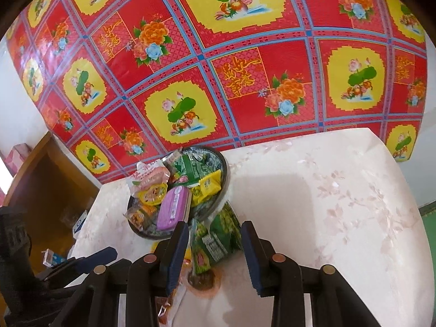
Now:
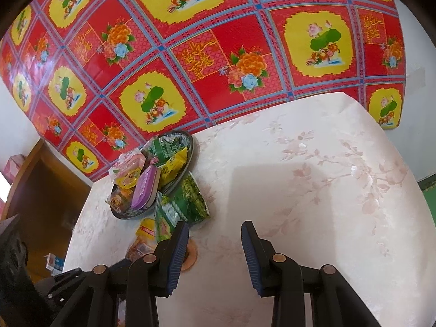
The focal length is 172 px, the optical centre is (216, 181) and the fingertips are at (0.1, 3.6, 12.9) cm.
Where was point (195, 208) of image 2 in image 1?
[235, 242]
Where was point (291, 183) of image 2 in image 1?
[324, 222]
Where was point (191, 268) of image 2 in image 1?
[215, 295]
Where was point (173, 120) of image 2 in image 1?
[200, 135]
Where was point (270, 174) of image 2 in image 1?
[306, 210]
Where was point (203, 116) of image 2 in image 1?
[232, 135]
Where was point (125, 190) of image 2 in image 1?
[148, 207]
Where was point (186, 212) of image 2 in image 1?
[227, 246]
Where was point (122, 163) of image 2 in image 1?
[143, 175]
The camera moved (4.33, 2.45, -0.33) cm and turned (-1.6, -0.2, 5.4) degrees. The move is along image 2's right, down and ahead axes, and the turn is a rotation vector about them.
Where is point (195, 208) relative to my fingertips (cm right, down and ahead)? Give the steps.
Match in image 1: (235, 242)
Lens distortion: small
With the camera's turn undone = (235, 242) rotated by (1.6, 0.2, -5.4) degrees = (241, 235)
Disparity in x = 241 - 195 = 46 px
Pixels from centre = 241 - 216 = 25 px
Depth = (focal length * move right - pixels from centre * move ahead) / disparity = (172 * 4.33 - 25 * (-0.33)) / 46 = (744.76 - (-8.25)) / 46 = 753.01 / 46 = 16.4 cm
Right of the camera = (x - centre x) * depth / focal length = (195 - 216) * 16.4 / 172 = -2.0 cm
Down from the camera = (y - centre y) * depth / focal length = (208 - 181) * 16.4 / 172 = 2.6 cm
Offset = (right, down, depth) - fingertips = (-2.0, 2.6, 16.4) - (0.1, 3.6, 12.9) = (-2.1, -1.0, 3.5) cm
Would the fingertips close on that exact spot? no
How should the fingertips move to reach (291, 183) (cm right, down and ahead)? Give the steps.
Match in image 1: (324, 222)
Lens distortion: too large to triangulate
Estimated depth: about 14.7 cm
Right of the camera: about 6.9 cm
Down from the camera: about 0.2 cm
Offset = (right, down, depth) - fingertips = (6.9, 0.2, 14.7) - (0.1, 3.6, 12.9) = (6.8, -3.4, 1.8) cm
Would the fingertips close on that exact spot? no
